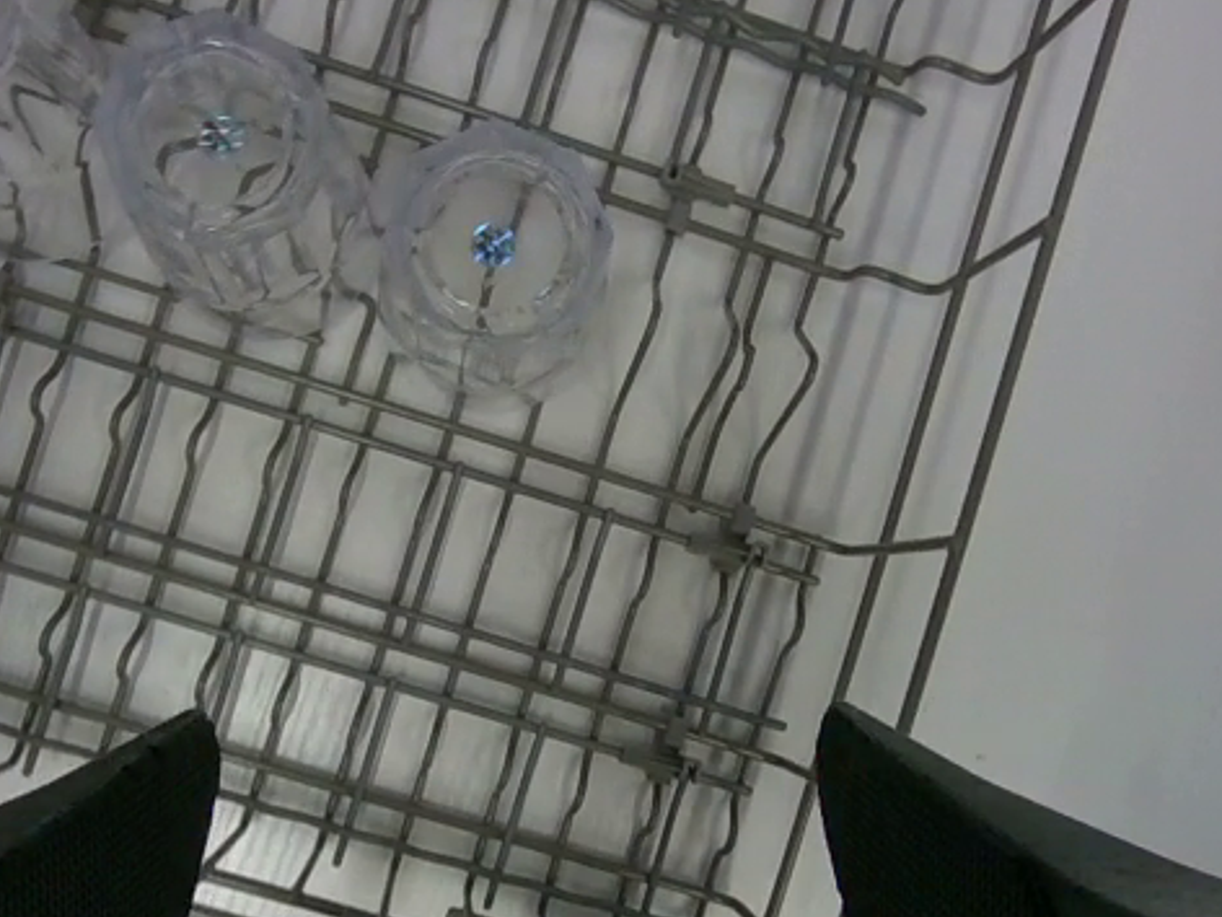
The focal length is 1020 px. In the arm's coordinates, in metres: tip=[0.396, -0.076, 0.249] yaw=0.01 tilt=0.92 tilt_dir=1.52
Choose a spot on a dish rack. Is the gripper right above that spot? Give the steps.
Dish rack: at (513, 664)
Going straight down, the gripper lands at: (471, 677)
Offset right in the picture ~ 0.016 m
Offset up in the picture ~ 0.005 m
Picture right, in the arm's axes = (cos(yaw), sin(yaw)) = (cos(0.01), sin(0.01)) = (1.000, 0.010)
Picture up, in the arm's axes = (-sin(yaw), cos(yaw)) = (-0.010, 1.000)
Move = offset right * picture right + offset up * picture up = 0.016 * (1.000, 0.010) + 0.005 * (-0.010, 1.000) = (0.016, 0.005) m
New position = tip + move = (0.396, -0.076) + (0.016, 0.005) = (0.412, -0.071) m
Distance to move = sqrt(0.016**2 + 0.005**2) = 0.017 m
Lined up (within 0.02 m)? 0.017 < 0.02, so yes
